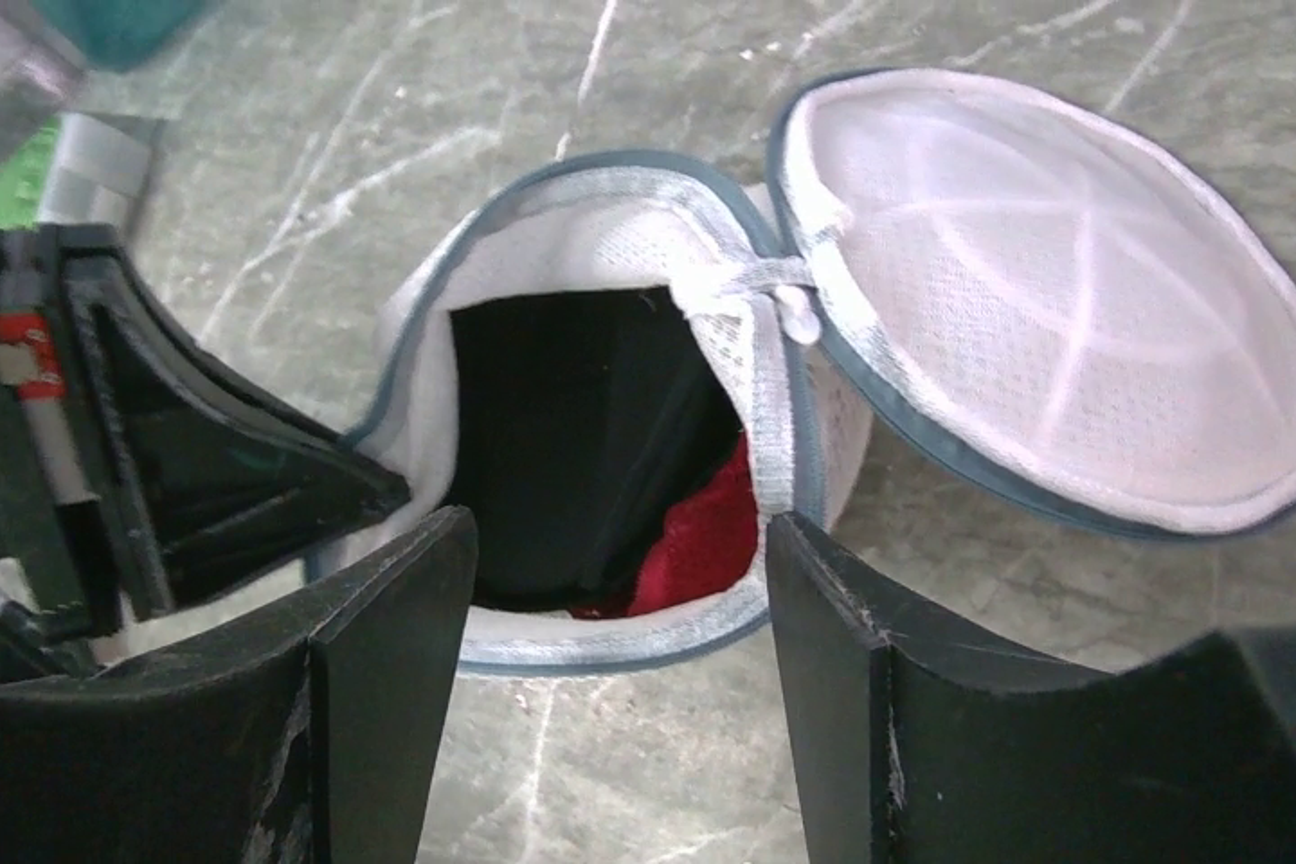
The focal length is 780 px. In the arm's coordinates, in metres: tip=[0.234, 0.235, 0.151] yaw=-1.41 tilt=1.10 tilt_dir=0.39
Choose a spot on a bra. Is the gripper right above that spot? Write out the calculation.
Bra: at (576, 432)
Going straight down, the gripper lands at: (726, 539)
Error right in the image ≈ -0.052 m
Error up in the image ≈ 0.034 m
Image right, in the arm's axes = (cos(yaw), sin(yaw)) = (cos(-1.41), sin(-1.41)) = (0.160, -0.987)
Image up, in the arm's axes = (-sin(yaw), cos(yaw)) = (0.987, 0.160)
Move = error right × image right + error up × image up = -0.052 × (0.160, -0.987) + 0.034 × (0.987, 0.160) = (0.025, 0.057) m
New position = tip + move = (0.234, 0.235) + (0.025, 0.057) = (0.259, 0.292) m
Distance to move = √(0.025² + 0.057²) = 0.062 m
Lined up (within 0.02 m)? 0.062 ≥ 0.02, so no
